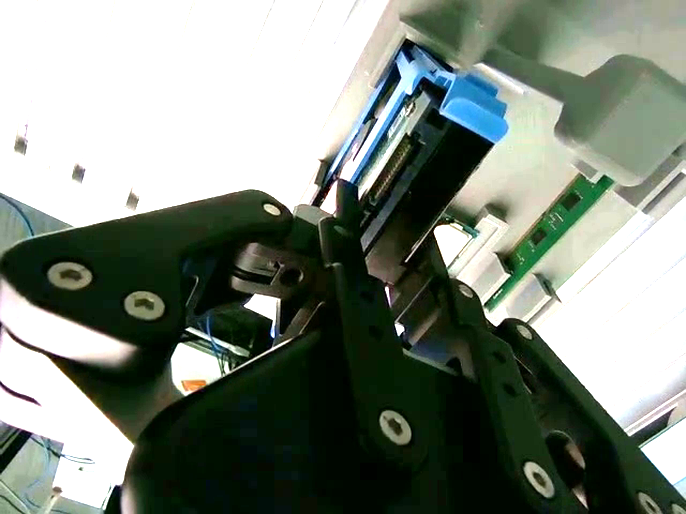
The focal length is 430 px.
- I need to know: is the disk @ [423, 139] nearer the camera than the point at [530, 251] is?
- Yes
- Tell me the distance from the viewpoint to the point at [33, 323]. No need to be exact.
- 64 mm
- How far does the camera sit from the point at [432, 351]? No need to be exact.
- 114 mm
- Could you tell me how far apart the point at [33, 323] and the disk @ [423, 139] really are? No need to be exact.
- 91 mm
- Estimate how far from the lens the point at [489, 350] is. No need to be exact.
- 95 mm
